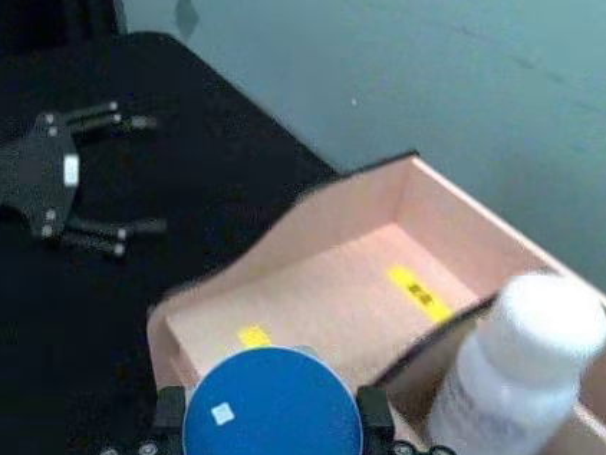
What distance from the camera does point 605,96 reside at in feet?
1.14

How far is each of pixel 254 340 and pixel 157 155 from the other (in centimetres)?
32.3

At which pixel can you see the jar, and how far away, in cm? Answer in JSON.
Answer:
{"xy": [274, 438], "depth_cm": 15.8}

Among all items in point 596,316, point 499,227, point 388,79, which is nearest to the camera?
point 596,316

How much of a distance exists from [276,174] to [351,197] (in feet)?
0.75

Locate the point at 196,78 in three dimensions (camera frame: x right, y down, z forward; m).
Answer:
(-0.137, -0.190, 0.710)

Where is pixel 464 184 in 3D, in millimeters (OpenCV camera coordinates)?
(126, -34, 462)

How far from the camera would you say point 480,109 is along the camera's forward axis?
16.66 inches

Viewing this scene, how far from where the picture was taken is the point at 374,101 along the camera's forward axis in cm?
51.4

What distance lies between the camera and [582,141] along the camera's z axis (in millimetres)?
370

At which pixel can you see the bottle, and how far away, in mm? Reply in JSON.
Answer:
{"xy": [513, 366], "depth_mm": 205}

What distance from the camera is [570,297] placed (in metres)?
0.20

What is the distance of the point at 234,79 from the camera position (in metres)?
0.70

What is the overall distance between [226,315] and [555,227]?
0.24 metres

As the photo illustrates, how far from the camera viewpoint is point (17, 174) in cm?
32.2

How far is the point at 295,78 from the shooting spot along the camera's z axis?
59.9 centimetres

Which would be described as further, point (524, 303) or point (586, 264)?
point (586, 264)

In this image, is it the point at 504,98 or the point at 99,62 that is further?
the point at 99,62

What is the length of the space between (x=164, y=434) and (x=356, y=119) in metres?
0.43
